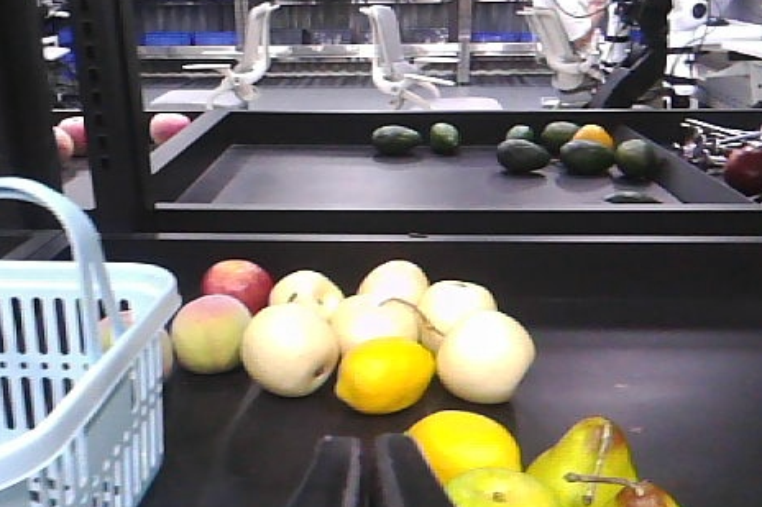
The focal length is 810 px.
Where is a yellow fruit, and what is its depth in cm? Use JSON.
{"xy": [385, 376], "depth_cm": 67.3}
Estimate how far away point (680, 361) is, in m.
0.786
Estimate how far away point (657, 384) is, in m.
0.745
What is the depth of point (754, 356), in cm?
79.6
